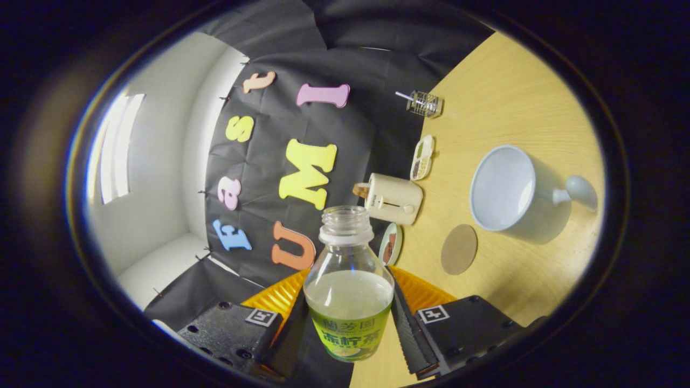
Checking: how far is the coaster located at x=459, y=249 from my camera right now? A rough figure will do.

27 centimetres

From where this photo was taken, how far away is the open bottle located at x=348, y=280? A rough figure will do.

9 centimetres

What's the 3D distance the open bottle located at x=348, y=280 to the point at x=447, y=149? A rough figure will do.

48 centimetres

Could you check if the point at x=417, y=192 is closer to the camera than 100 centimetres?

yes

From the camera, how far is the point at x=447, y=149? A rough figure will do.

42 centimetres

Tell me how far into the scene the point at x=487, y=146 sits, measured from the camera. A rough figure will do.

24 centimetres

